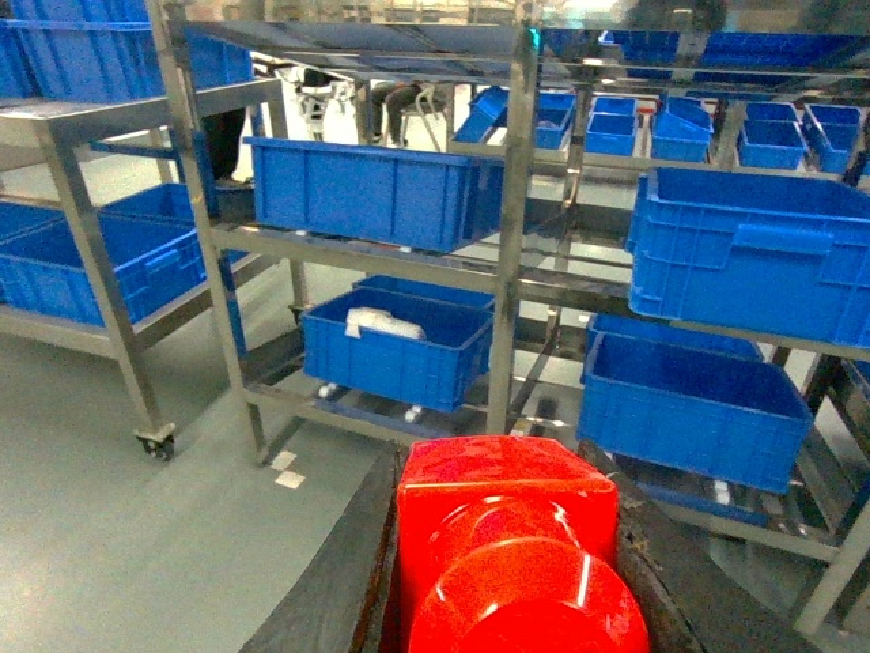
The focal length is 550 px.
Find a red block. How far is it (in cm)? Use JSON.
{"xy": [511, 544], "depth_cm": 6.9}
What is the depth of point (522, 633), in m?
0.062
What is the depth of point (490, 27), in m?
0.817
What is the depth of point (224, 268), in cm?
120.9
